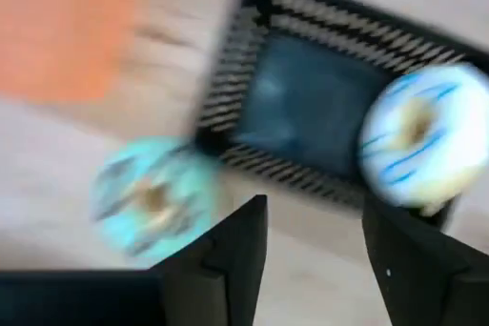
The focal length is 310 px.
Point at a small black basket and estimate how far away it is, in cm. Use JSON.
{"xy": [317, 50], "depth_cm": 22.9}
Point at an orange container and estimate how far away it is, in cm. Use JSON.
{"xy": [56, 25], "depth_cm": 23.0}
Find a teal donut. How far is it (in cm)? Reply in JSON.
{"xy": [135, 186], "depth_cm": 22.4}
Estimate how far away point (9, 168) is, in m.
0.233
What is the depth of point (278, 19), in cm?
21.1
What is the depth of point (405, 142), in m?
0.168
